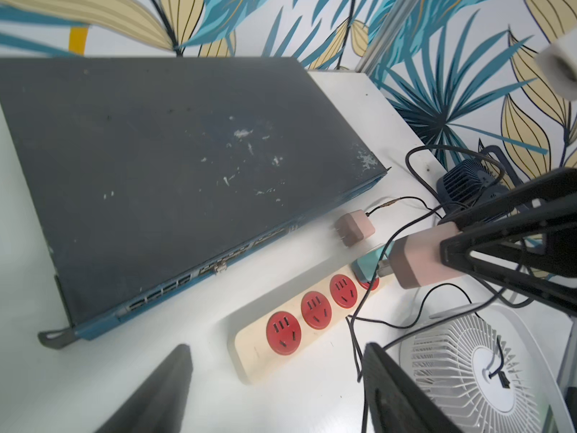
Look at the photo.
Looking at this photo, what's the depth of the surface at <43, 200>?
19.3 cm
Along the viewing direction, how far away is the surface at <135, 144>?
25.3 cm
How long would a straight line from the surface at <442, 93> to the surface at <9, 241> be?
81.5 cm
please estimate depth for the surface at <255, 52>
50.2 cm
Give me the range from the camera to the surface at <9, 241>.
20.4 cm
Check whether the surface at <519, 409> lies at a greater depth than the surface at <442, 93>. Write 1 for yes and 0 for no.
0
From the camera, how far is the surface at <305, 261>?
32.5 cm
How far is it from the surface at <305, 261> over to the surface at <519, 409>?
26.2 cm
